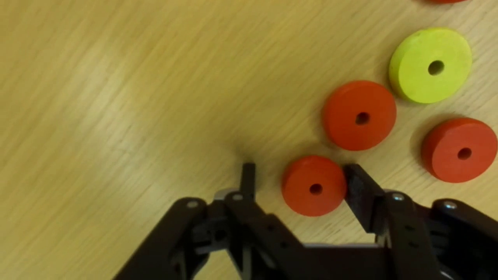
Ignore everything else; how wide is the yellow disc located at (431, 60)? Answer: 37 mm
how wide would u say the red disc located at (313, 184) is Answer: 35 mm
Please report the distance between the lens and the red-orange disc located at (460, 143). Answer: 151 mm
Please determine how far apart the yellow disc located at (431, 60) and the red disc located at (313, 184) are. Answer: 84 mm
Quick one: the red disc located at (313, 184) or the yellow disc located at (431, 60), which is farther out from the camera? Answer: The red disc
